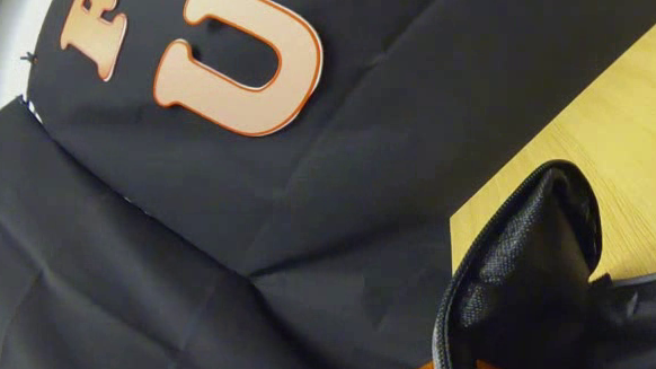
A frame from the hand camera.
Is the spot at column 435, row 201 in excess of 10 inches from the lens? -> yes
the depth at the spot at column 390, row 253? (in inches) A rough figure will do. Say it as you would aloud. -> thirty-two inches
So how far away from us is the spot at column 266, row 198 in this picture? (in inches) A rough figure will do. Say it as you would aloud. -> thirty-one inches
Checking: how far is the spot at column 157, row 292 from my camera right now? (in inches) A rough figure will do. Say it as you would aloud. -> thirty-one inches
